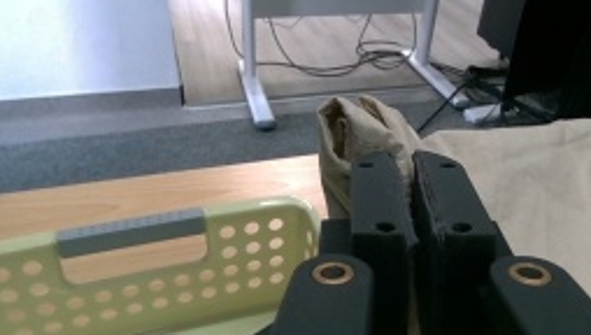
Q: depth from camera for pixel (x=499, y=94)
Use cm. Leave out the unit.
A: 192
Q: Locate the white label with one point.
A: white label not found
